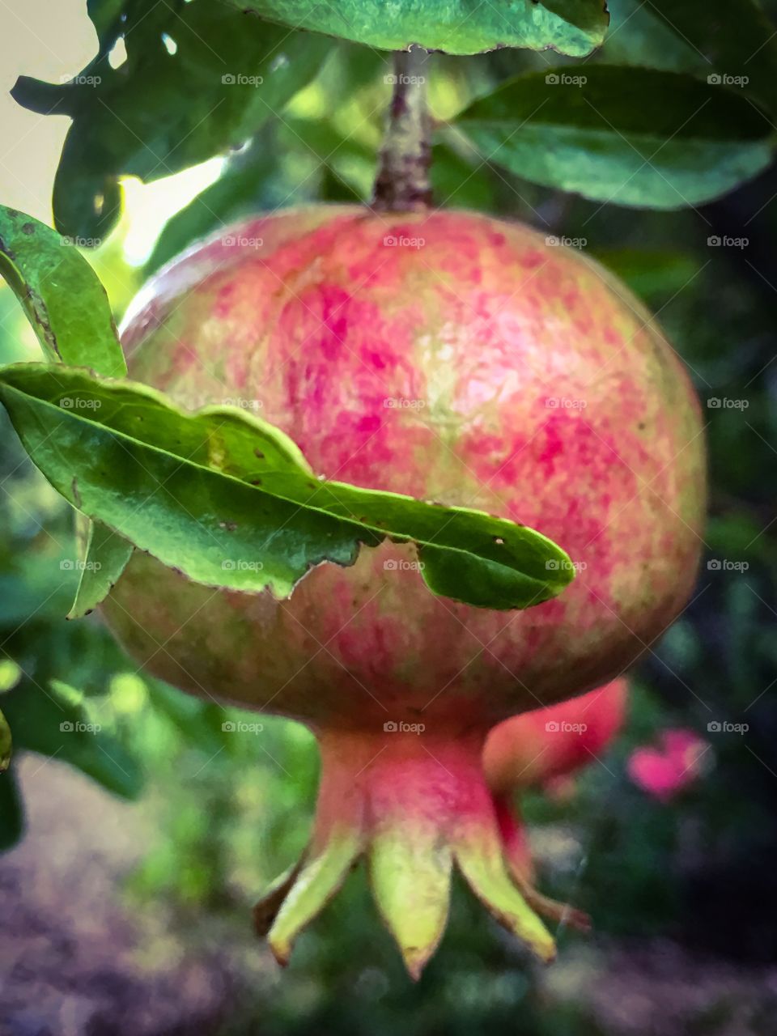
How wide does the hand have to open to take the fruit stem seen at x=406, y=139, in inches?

0.3

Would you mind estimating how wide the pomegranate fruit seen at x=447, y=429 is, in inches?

3.1

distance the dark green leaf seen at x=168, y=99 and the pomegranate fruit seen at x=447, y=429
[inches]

4.4

